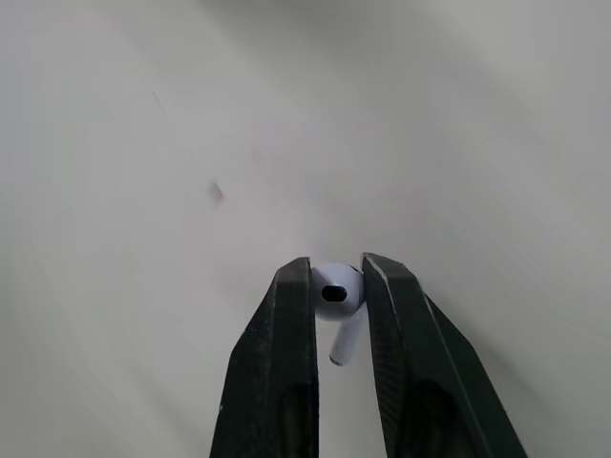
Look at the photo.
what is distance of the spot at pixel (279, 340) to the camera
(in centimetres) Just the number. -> 6.7
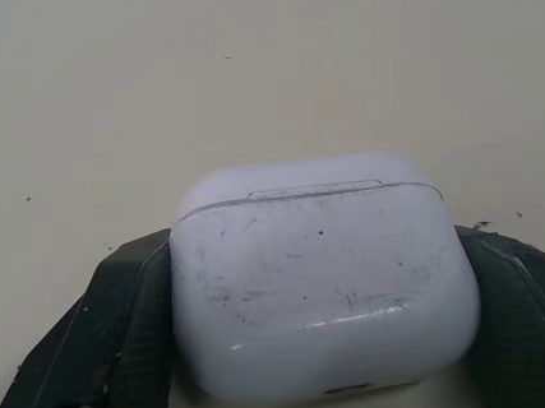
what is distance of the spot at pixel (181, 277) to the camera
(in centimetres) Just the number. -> 8.1
